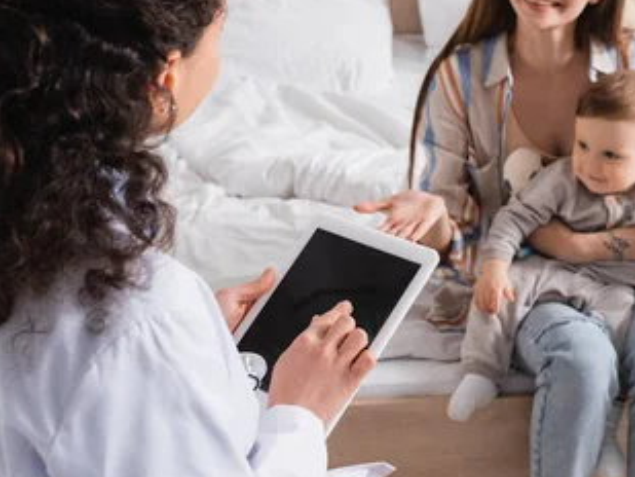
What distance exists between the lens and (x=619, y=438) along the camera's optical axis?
1514 mm

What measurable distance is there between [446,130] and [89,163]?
93cm

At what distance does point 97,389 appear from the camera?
0.78 meters

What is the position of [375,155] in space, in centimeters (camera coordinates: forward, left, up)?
(205, -11, 16)

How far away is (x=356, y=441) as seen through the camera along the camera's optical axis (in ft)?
5.05

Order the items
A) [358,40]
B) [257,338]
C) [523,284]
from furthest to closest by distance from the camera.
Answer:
[358,40] → [523,284] → [257,338]

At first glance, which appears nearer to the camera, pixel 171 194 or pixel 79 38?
pixel 79 38

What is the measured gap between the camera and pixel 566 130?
161 cm

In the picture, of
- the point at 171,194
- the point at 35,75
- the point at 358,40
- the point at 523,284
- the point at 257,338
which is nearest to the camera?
the point at 35,75

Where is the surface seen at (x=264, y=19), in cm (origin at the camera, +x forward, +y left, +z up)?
(262, 13, 52)

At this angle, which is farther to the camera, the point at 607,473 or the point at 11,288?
the point at 607,473

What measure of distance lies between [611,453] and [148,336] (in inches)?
34.2

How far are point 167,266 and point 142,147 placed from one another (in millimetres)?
92

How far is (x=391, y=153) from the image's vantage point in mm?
2078

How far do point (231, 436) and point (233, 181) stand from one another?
124 centimetres

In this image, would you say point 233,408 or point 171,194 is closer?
point 233,408

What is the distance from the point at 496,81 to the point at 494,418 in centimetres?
49

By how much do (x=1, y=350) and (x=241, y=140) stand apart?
1344 millimetres

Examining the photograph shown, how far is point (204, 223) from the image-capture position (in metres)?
1.86

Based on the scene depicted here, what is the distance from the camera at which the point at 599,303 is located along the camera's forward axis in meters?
1.51

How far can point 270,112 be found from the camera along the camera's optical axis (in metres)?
2.31

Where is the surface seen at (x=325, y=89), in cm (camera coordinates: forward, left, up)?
(241, -2, 33)

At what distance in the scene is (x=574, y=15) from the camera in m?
1.52
